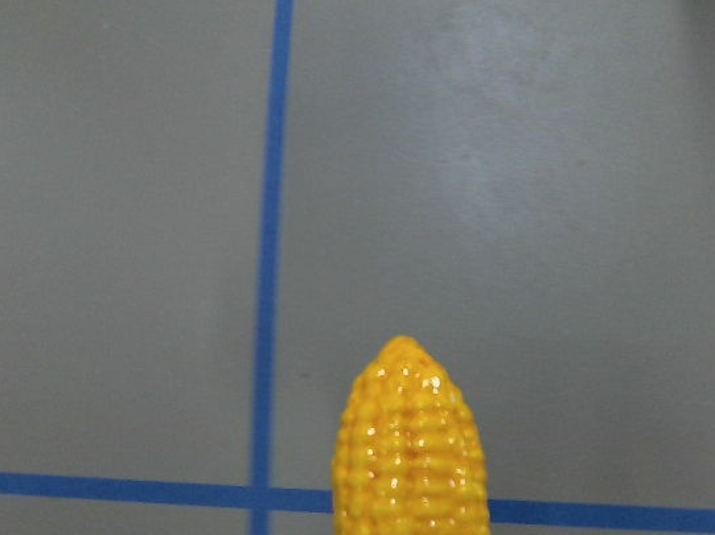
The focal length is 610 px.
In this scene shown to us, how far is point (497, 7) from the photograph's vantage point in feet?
1.034

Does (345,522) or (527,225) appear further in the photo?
(527,225)

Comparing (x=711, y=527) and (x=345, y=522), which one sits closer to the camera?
(x=345, y=522)

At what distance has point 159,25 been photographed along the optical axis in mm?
334

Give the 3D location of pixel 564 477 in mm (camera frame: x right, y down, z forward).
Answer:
(88, 89, 256)

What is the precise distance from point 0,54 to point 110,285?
0.506 feet

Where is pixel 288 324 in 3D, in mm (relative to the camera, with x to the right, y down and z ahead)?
(-32, 27, 285)

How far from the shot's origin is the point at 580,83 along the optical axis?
0.300m

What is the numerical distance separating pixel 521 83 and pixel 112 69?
21.4 centimetres

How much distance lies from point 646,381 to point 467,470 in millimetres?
125

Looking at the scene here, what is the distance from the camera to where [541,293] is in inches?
10.86

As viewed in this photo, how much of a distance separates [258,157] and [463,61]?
114 millimetres

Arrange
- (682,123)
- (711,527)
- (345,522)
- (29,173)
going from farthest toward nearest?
(29,173)
(682,123)
(711,527)
(345,522)

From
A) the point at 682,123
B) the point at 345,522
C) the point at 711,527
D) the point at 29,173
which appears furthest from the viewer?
the point at 29,173

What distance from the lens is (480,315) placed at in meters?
0.276

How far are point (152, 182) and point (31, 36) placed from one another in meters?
0.120

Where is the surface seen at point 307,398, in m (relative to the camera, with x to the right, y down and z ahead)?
(-0.023, 0.059, 0.275)

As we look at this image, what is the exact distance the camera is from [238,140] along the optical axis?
1.021ft

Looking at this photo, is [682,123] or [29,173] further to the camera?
[29,173]

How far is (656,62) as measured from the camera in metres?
0.298

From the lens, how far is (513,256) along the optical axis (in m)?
0.282

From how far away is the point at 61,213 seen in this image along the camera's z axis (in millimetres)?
312
